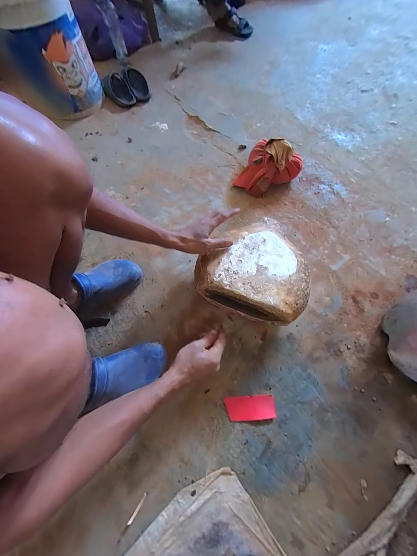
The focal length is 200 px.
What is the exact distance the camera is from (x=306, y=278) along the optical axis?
1.479 ft

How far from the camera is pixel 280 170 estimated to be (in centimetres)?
61.1

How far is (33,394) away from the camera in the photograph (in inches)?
4.43

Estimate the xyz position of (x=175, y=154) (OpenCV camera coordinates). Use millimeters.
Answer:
(-128, -478, 769)

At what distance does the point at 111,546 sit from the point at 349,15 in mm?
2140

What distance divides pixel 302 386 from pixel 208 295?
30.1cm

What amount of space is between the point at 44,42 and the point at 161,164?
56.0 centimetres

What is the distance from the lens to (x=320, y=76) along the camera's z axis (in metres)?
0.910

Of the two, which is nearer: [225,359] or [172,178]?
[225,359]

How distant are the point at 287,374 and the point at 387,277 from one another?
387mm

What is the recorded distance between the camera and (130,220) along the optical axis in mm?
389

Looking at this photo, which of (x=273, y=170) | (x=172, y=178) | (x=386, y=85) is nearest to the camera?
(x=273, y=170)

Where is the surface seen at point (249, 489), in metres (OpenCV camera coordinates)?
(0.081, 0.414, 0.389)

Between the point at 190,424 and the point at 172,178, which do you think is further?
the point at 172,178

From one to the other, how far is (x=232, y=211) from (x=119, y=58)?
1.233 metres

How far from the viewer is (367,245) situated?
585 mm

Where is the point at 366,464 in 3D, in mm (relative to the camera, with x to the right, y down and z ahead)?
(314, 370, 396)

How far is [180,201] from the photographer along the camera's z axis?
2.260ft

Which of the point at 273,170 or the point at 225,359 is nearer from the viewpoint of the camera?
the point at 225,359

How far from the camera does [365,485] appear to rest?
0.385 meters

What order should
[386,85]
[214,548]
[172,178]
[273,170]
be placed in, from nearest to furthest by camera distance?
[214,548] → [273,170] → [172,178] → [386,85]

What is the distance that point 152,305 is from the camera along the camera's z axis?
54.6cm

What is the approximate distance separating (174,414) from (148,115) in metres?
1.125
